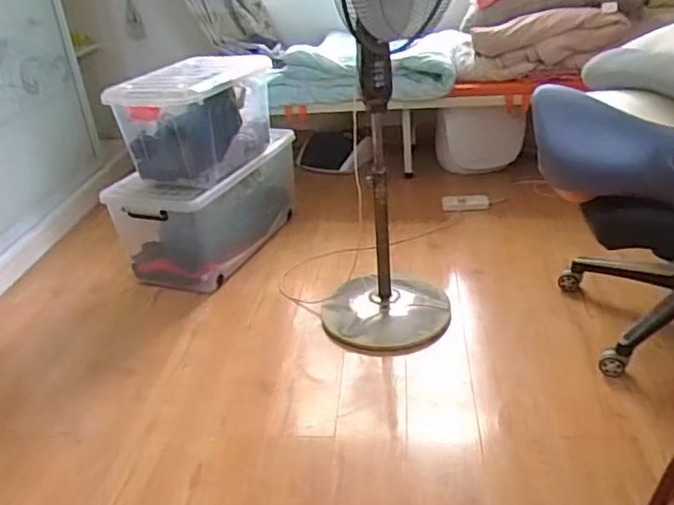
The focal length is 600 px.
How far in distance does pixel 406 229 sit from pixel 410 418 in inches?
37.34

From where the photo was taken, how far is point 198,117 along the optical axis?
1663mm

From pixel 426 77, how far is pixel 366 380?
1.210 m

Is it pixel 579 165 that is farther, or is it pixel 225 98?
pixel 225 98

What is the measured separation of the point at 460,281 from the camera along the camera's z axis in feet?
6.371

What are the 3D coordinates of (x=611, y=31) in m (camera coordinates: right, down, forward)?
(0.968, -0.782, 2.132)

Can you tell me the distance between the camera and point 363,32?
50.06 inches

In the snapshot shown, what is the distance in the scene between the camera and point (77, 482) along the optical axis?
1.315 meters

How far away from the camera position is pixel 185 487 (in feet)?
4.262

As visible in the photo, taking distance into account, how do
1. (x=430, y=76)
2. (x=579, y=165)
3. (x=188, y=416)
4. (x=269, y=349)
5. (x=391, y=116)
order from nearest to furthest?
(x=579, y=165), (x=188, y=416), (x=269, y=349), (x=430, y=76), (x=391, y=116)

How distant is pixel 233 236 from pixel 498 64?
1.179 metres

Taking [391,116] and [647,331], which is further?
[391,116]

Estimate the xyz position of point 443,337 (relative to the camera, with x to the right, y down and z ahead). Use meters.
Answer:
(0.300, 0.238, 1.700)

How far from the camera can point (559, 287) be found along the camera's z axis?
1.835 m

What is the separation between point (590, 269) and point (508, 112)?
0.846 m

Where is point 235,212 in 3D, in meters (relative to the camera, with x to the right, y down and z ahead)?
(-0.338, -0.131, 2.008)

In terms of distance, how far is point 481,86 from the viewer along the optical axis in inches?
91.71

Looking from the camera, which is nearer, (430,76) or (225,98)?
(225,98)

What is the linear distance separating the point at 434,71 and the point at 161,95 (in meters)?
1.082

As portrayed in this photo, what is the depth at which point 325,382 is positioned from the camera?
1.549 m

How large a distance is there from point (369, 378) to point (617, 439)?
1.946ft

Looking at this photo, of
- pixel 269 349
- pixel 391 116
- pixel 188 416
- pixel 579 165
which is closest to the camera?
pixel 579 165

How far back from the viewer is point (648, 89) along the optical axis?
1.392m
